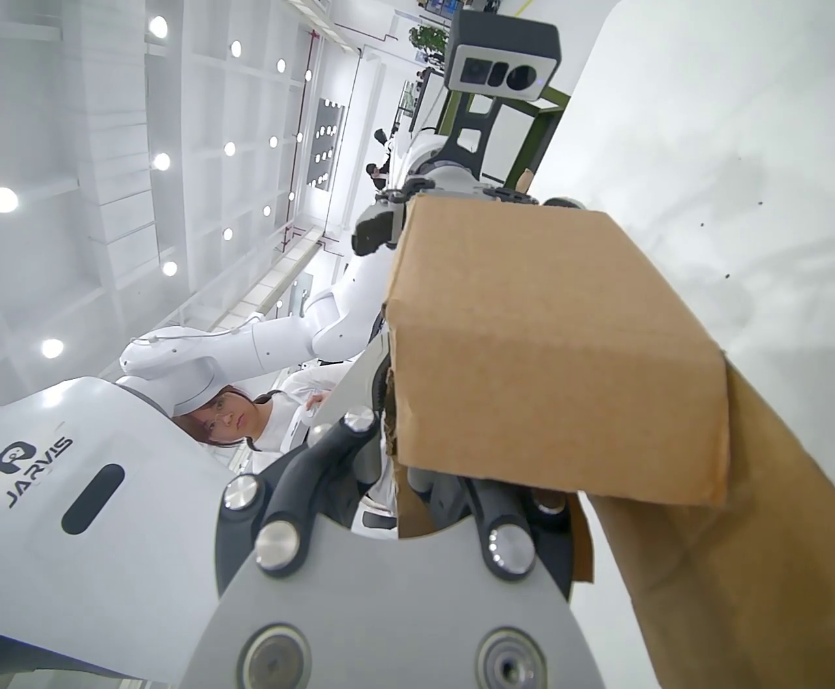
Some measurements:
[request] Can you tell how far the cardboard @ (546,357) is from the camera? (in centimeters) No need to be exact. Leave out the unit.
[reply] 6
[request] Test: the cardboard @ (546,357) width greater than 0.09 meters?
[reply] no
